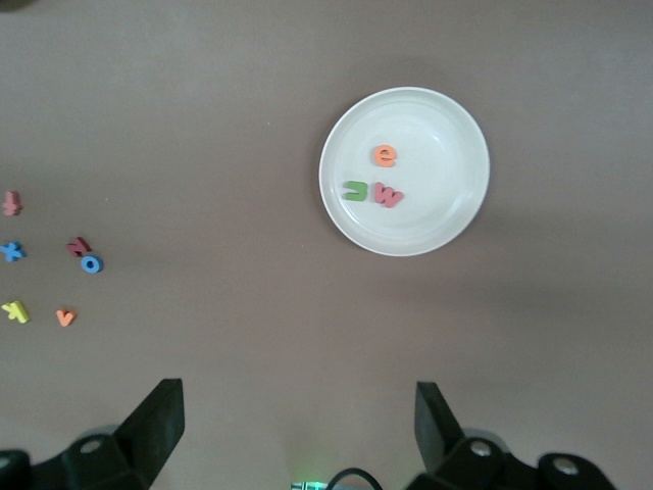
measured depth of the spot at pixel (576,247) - 50.3 cm.
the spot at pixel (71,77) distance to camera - 47.5 cm.
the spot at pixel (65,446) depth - 66.0 cm.
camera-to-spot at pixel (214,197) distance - 51.1 cm.
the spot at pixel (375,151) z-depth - 47.5 cm.
